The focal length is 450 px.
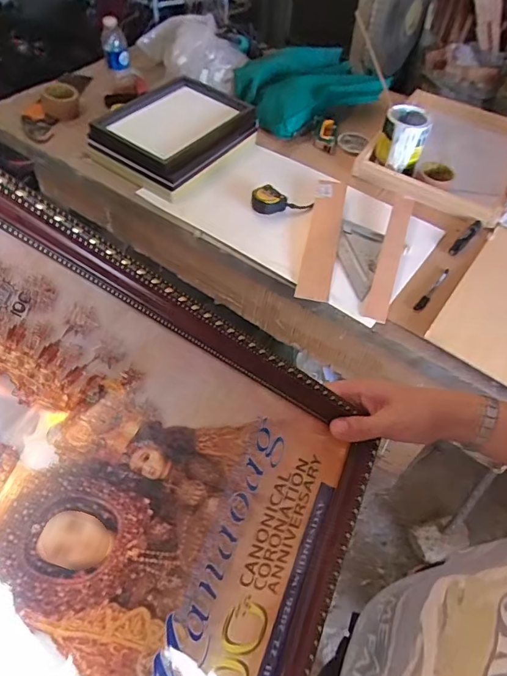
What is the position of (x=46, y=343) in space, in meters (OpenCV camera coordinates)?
(-0.123, 0.003, 0.271)

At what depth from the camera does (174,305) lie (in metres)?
0.307

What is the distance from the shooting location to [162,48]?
133.5 cm

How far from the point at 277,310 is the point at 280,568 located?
0.670 metres

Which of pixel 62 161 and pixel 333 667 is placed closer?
pixel 333 667

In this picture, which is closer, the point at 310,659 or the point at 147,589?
the point at 147,589

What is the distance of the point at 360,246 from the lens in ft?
3.171

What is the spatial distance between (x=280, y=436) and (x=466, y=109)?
1301 millimetres

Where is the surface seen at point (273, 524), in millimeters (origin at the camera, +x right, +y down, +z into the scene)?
(17, 155, 379)

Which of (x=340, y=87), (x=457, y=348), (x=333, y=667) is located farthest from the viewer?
(x=340, y=87)

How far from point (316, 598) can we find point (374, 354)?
1.875 feet

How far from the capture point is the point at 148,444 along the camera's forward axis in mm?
311

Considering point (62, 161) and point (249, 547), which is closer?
point (249, 547)

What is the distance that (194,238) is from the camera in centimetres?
98.8

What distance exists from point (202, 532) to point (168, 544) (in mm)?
28

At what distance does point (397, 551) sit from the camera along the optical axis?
4.415ft

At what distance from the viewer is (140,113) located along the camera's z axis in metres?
1.214

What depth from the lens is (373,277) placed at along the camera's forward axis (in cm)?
92.2

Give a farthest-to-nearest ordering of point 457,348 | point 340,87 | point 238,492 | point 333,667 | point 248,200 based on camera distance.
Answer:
point 340,87, point 248,200, point 457,348, point 333,667, point 238,492

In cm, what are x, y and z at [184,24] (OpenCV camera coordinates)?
(-18.2, -83.1, 120.5)

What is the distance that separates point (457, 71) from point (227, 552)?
7.209 ft

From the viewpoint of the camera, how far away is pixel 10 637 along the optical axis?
1.678ft

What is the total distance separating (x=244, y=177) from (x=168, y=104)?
335mm
